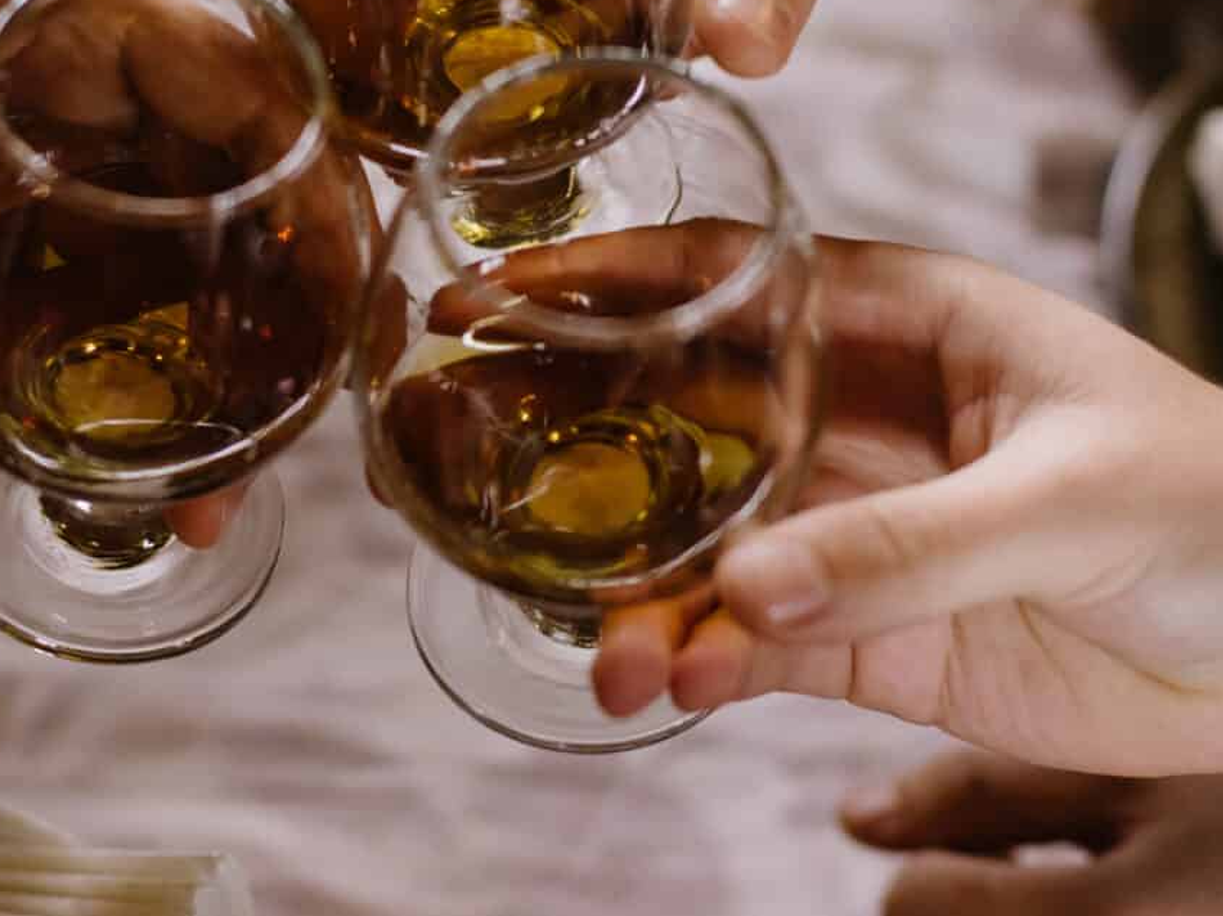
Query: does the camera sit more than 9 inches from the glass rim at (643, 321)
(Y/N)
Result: Y.
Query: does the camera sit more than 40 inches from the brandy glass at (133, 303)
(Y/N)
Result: N.
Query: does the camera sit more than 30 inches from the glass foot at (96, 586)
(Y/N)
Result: N.
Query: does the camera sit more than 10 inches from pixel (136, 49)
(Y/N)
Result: Y.
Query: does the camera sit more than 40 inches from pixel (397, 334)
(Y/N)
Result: N.
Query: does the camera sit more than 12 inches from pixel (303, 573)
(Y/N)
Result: Y.
